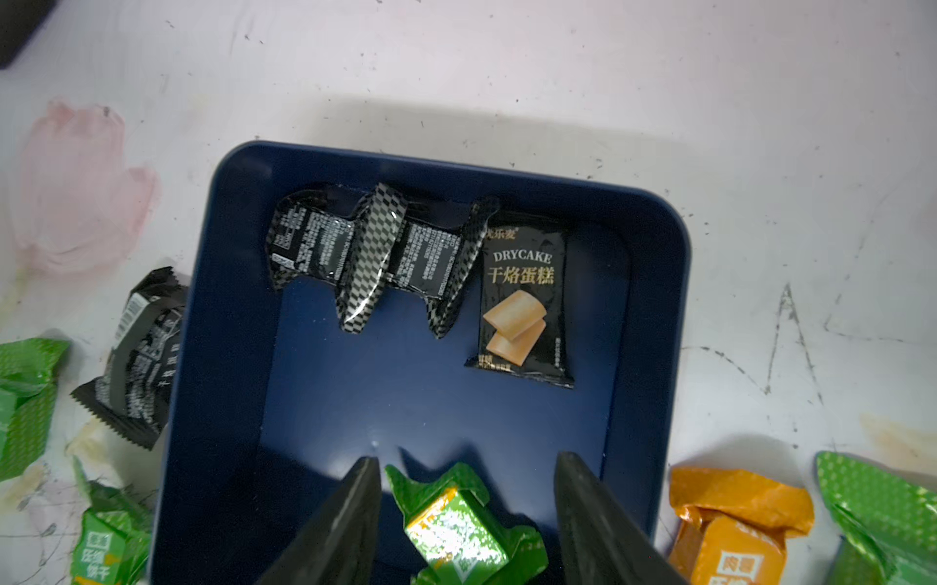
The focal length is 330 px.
Operator: how far in front of the tool tip is the green packet at column 473, row 551, along the approach
No need to be exact.
Robot: 21 millimeters
Operator: Does the hand's line of travel pass the black packet at column 522, row 332 at a distance of 12 millimeters or less?
Robot: No
Operator: sideways move needed to align with the orange packet at column 743, row 513? No need to be exact.
Robot: Right: 122 millimeters
Operator: how much do we shift the wrist sideways to center the fingers on the green packet at column 473, row 551
No need to be exact.
Robot: Right: 4 millimeters
Operator: How far in front of the tool tip does the orange packet at column 743, row 513 sit along the tool axis, ignoring sideways offset? No need to be exact.
Robot: 26 millimeters
Operator: What's the image-vertical offset of the orange packet at column 743, row 513 from the gripper's line in the wrist camera? No need to be exact.
Robot: Down: 59 millimeters
Operator: Tool tip moves 100 millimeters along its heading. Still short of the black packet at column 522, row 332 afterwards?
Robot: No
